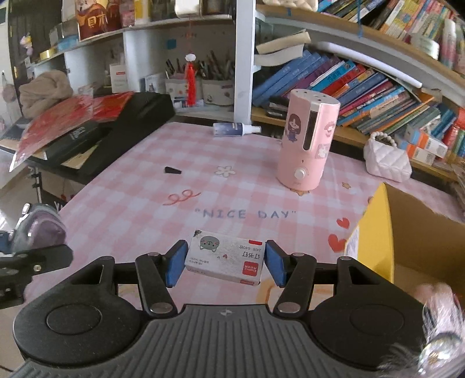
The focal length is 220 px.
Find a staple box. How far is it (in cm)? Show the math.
Location: (225, 260)
Edges: (188, 250), (262, 264)
Size in pixels = sqrt((262 - 188)**2 + (264 - 250)**2) = 75 px
Real size ~ 4.6 cm
Distance from the camera = focal length * real size / size in pixels = 220 * 4.6 / 75 = 13.5 cm
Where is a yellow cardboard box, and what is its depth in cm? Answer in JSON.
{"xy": [375, 233], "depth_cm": 17.7}
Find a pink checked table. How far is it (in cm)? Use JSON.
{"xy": [122, 186], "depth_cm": 37.2}
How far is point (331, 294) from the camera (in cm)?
22.3
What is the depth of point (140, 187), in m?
0.37
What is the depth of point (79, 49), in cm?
66.0
